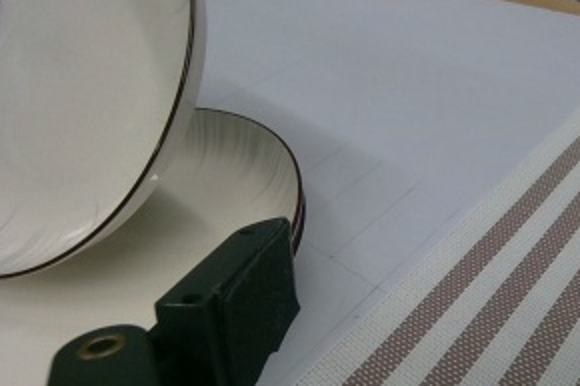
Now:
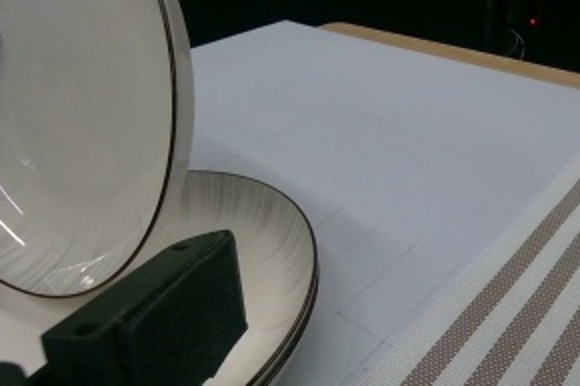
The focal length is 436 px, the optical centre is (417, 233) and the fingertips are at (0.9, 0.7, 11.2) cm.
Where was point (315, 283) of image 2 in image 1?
[298, 223]
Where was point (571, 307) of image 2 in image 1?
out of view
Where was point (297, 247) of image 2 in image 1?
[283, 186]
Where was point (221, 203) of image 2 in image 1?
[208, 141]
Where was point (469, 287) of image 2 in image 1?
[468, 233]
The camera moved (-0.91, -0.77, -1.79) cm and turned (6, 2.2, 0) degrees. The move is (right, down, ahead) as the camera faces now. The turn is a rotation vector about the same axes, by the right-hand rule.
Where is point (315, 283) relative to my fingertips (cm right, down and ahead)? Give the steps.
Match in image 1: (298, 223)
Lens distortion: small
Without the rotation = (298, 223) rotated by (-6, -2.2, 0) degrees = (279, 269)
Parallax in x = 279 − 315 = -36 px
Pixels from centre = 279 − 417 = -138 px
Depth = (focal length × move right − pixels from centre × move ahead) ÷ parallax = (436 × (-0.91) − (-138) × (-1.79)) ÷ (-36) = (-396.76 − 247.02) ÷ (-36) = -643.78 ÷ (-36) = 17.9 cm
Right of the camera = (x − centre x) × depth ÷ focal length = (315 − 417) × 17.9 ÷ 436 = -4.2 cm
Down from the camera = (y − centre y) × depth ÷ focal length = (283 − 233) × 17.9 ÷ 436 = 2.1 cm
Offset = (right, down, depth) − fingertips = (-4.2, 2.1, 17.9) − (0.9, 0.7, 11.2) = (-5.1, 1.4, 6.7) cm
Between the fingers? no
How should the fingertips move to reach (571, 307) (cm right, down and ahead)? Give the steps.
Match in image 1: out of view, so can't triangulate
Depth ≈ 22.1 cm
Right of the camera = (x − centre x) × depth ÷ focal length = (571 − 417) × 22.1 ÷ 436 = 7.8 cm
Down from the camera = (y − centre y) × depth ÷ focal length = (307 − 233) × 22.1 ÷ 436 = 3.8 cm
Offset = (right, down, depth) − fingertips = (7.8, 3.8, 22.1) − (0.9, 0.7, 11.2) = (6.9, 3.1, 10.9) cm
Between the fingers? no
